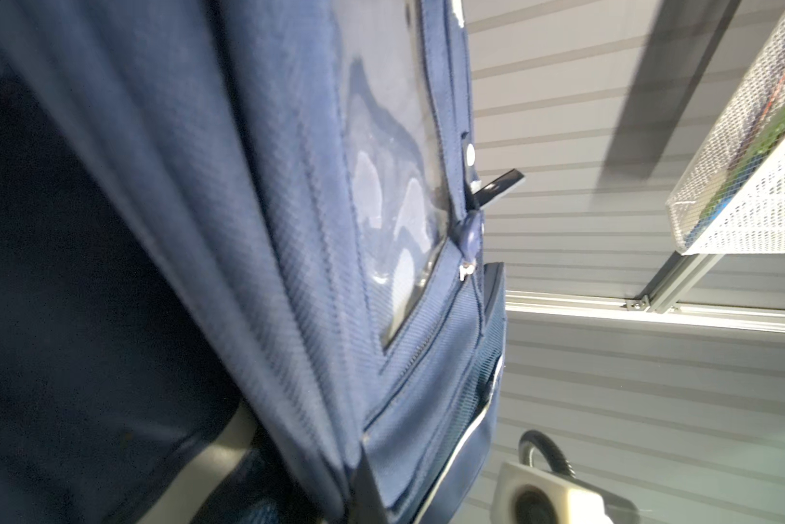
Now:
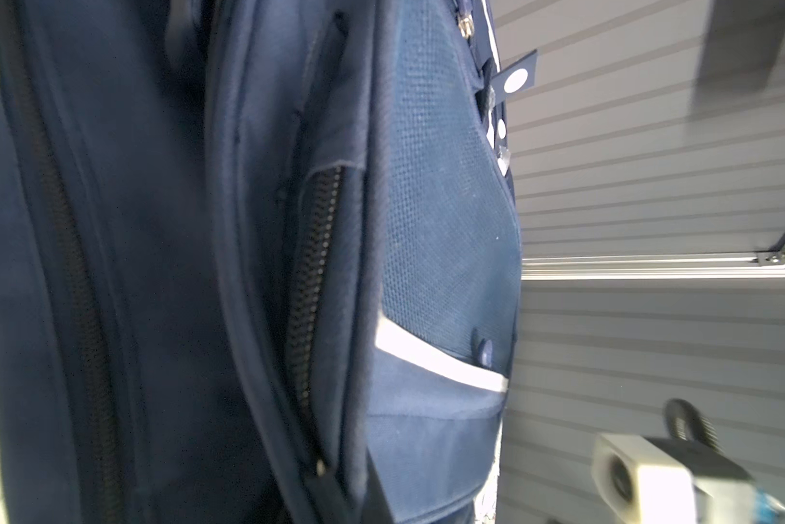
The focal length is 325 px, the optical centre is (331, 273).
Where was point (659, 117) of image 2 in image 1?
[573, 186]
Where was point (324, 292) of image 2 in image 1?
moved
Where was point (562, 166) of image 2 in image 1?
[493, 213]
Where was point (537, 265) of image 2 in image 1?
hidden
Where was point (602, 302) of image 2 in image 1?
[513, 332]
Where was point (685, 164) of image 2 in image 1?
[587, 226]
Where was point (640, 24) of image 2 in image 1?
[570, 108]
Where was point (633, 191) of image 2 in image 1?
[546, 242]
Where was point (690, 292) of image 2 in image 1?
[579, 328]
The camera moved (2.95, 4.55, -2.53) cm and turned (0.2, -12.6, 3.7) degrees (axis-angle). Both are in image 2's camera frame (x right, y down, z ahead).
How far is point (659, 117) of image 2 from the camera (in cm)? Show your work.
In image 1: (573, 186)
Lens distortion: small, but non-square pixels can throw off triangulation
Depth ≈ 46.1 cm
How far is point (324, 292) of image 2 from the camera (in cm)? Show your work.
In image 1: it moved, so can't triangulate
Depth ≈ 7.0 cm
